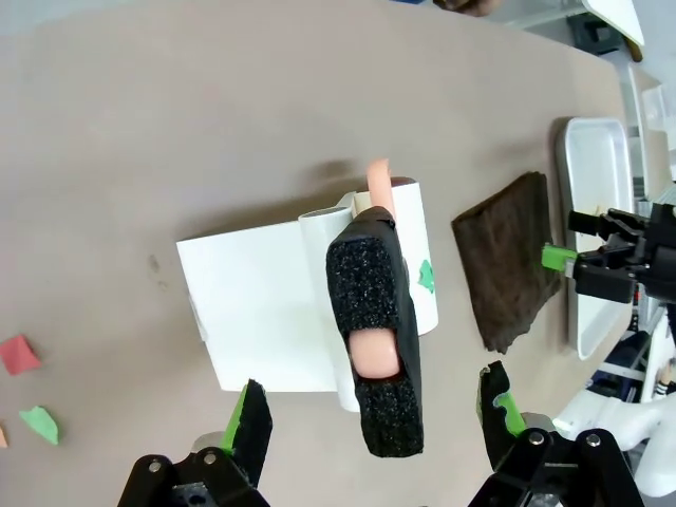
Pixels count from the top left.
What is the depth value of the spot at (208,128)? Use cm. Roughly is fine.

24 centimetres.

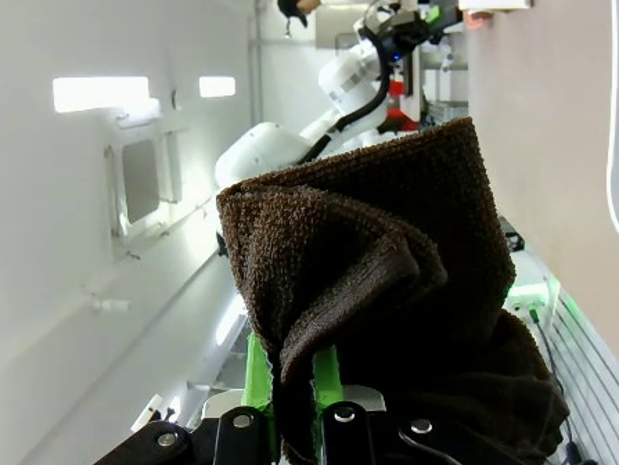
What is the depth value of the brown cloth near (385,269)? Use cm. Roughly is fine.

12 centimetres.

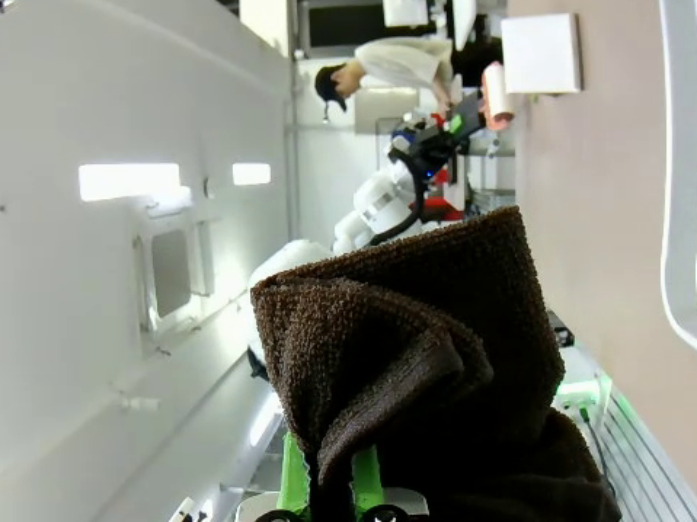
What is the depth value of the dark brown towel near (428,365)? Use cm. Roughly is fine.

11 centimetres.

